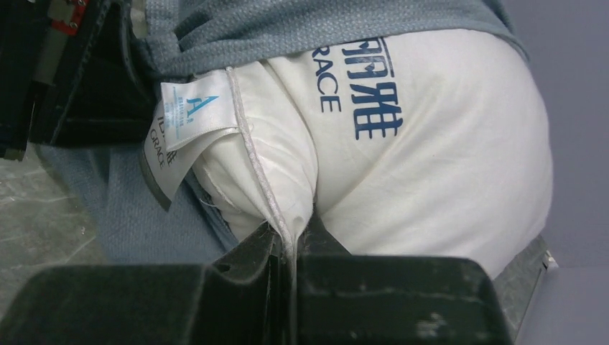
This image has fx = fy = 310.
[request] Checking: how far is the point at (96, 105) from my camera right now (inches)? Round it.
[reply] 7
[request] Need depth of the point at (255, 238) from the camera. I need it in inches. Round it.
[reply] 4
[request] How far back from the lens is the point at (40, 55) (inches)? Round it.
[reply] 5
[request] Report the depth value at the point at (106, 25). I need it in inches. Round it.
[reply] 5
[request] Estimate depth: the point at (52, 194). I need it in inches. Round it.
[reply] 11
[request] depth check: the point at (15, 241) vs the point at (565, 279), which is farther
[reply] point at (565, 279)
